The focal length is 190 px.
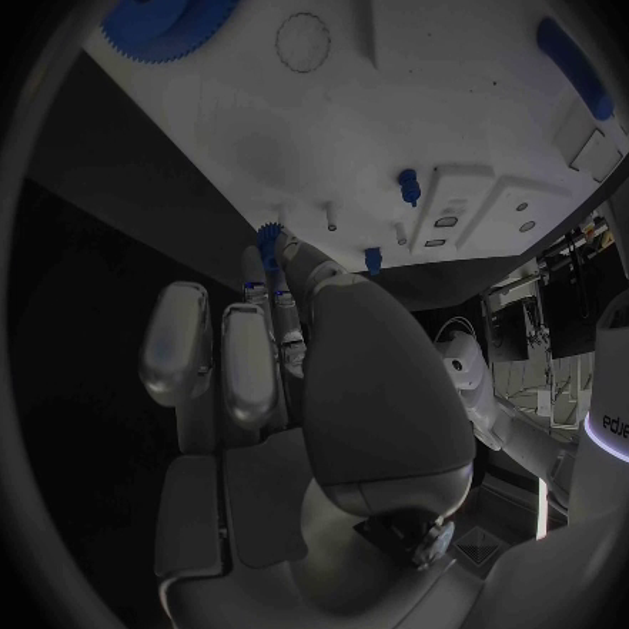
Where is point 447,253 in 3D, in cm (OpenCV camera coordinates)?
(17.9, -6.7, 21.8)

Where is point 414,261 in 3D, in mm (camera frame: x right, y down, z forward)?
(143, -61, 249)

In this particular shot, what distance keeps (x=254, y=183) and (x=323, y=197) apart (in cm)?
5.4

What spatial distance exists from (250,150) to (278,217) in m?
0.058

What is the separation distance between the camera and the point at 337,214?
162 millimetres

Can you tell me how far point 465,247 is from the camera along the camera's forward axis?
0.191 metres

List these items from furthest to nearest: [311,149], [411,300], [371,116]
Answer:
1. [411,300]
2. [311,149]
3. [371,116]

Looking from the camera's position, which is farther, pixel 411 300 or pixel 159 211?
pixel 411 300

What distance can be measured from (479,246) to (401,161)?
178 millimetres

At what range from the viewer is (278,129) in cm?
8.8

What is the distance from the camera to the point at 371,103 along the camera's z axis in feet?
0.243

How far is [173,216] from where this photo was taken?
141 mm

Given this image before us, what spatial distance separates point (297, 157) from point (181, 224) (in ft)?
0.422

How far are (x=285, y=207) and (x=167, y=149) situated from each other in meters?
0.098

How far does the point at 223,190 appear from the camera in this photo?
0.409 feet

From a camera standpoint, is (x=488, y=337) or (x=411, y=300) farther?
(x=488, y=337)

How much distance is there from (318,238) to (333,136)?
104 mm

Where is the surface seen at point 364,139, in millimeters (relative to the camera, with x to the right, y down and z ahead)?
(30, -85, 95)

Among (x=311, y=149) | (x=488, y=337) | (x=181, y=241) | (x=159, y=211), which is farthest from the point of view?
(x=488, y=337)

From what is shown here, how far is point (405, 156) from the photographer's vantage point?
103 millimetres

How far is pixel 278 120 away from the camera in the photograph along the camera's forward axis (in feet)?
0.273

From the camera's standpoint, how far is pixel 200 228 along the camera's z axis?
166 millimetres

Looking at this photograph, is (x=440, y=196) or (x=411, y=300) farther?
(x=411, y=300)
